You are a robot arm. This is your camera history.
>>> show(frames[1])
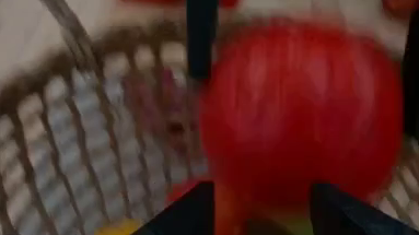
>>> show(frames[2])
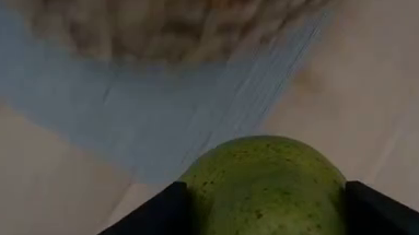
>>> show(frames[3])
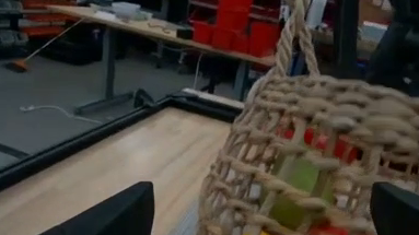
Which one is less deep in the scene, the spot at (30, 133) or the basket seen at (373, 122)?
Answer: basket seen at (373, 122)
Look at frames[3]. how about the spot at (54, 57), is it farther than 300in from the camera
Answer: no
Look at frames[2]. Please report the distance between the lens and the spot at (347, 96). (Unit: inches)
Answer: 9.5
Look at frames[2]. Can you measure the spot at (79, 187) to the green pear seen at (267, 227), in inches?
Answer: 7.1
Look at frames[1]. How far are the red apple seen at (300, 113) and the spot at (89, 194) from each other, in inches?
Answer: 9.9
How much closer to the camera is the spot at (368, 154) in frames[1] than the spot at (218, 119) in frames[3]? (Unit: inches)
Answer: 28.3
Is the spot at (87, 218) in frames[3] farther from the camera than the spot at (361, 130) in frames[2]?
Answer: no
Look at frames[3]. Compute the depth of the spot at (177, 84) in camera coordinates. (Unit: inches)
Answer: 161.4
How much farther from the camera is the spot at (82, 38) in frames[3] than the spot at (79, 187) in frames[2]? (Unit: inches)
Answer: 167.2
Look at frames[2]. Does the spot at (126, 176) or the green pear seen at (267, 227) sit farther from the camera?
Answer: spot at (126, 176)
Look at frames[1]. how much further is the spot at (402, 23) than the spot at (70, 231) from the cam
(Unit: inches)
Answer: 8.3
